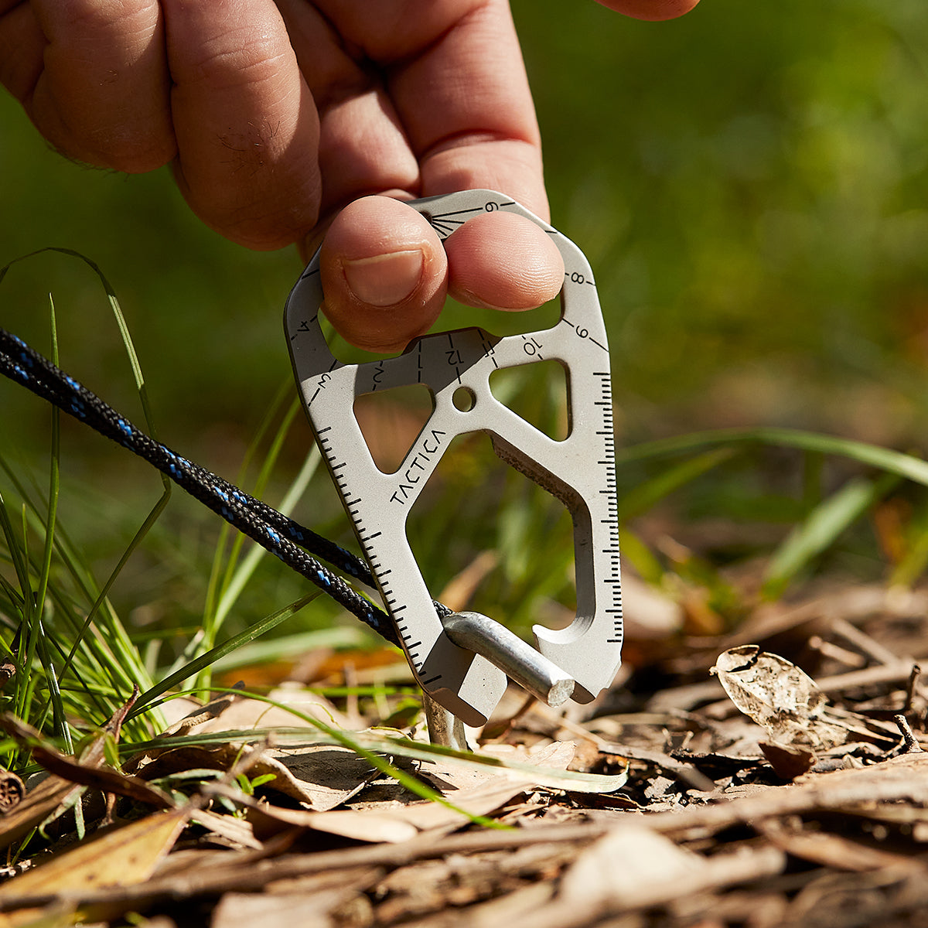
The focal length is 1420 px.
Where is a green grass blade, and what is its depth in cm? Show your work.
Location: (221, 650)
Endpoints: (130, 714), (319, 591)
Size in pixels = √((319 − 130)² + (714 − 591)²) = 225 px
True size ≈ 3.8 cm
Depth = focal length × true size ÷ size in pixels = 1420 × 3.8 ÷ 225 = 24.0 cm
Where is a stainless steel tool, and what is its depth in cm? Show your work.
Location: (514, 439)
Endpoints: (414, 201), (529, 687)
Size in pixels = √((529 − 414)² + (687 − 201)²) = 499 px
True size ≈ 8.8 cm
Depth = focal length × true size ÷ size in pixels = 1420 × 8.8 ÷ 499 = 25.0 cm
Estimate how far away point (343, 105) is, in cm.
29.8
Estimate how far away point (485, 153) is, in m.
0.29
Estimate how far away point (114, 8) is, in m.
0.25
